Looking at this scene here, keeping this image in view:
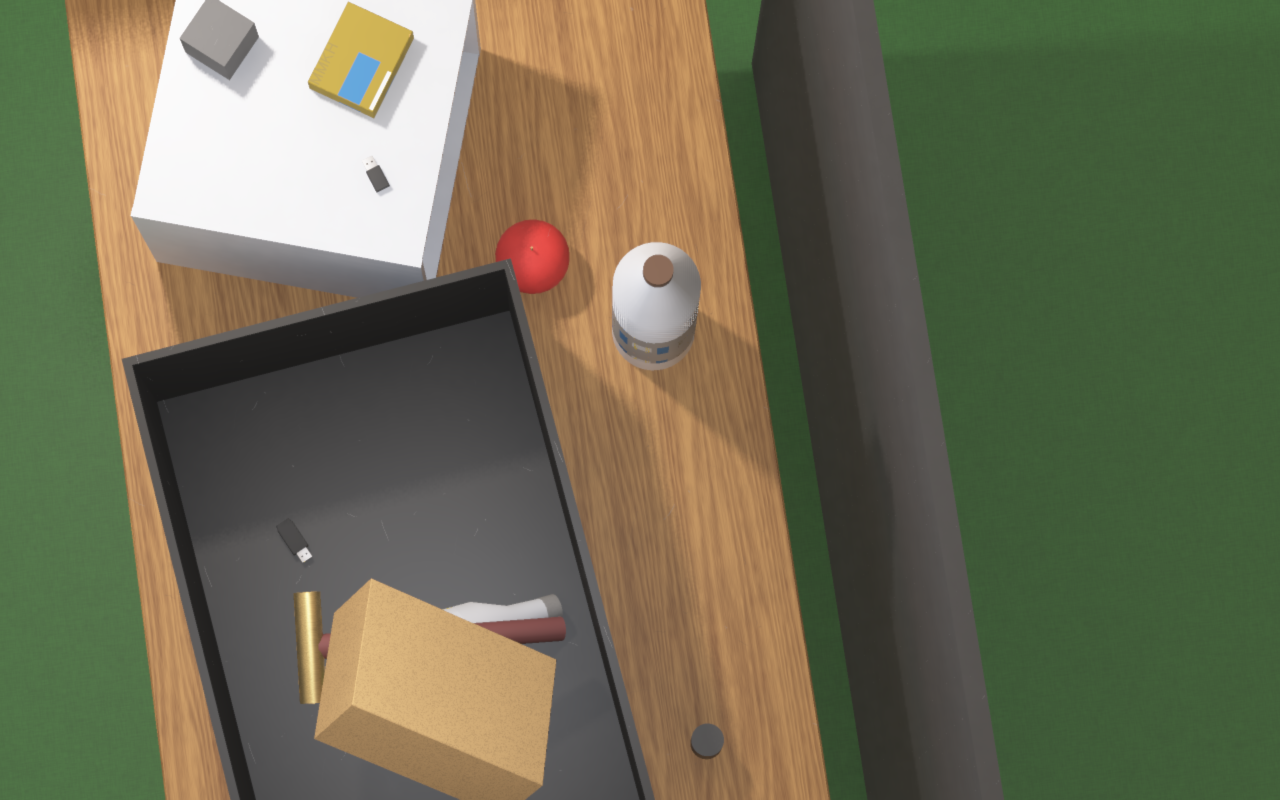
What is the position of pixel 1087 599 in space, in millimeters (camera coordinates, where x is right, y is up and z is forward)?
(572, -255, 4823)

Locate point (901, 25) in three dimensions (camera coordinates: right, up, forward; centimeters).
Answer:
(34.3, 49.1, 494.8)

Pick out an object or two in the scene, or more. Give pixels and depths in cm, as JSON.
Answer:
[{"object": "box", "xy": [435, 697], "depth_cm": 364.4}, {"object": "cylinder", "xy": [707, 741], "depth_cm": 386.8}]

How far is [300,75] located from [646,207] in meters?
0.42

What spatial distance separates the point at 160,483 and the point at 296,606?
0.596 feet

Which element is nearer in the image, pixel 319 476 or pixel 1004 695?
pixel 319 476

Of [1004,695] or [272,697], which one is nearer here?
[272,697]

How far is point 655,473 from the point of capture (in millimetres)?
3958

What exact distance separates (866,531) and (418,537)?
22.77 inches

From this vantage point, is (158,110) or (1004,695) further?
(1004,695)

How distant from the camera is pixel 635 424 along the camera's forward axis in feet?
13.01

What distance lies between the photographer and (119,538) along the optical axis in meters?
4.82

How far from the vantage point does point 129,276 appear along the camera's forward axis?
13.082 ft

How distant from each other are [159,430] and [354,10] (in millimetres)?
483

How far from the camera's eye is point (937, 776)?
3.85 meters

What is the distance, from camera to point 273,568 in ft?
12.90

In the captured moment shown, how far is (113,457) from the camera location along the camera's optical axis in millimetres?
4840

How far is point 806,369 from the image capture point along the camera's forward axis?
15.619 ft
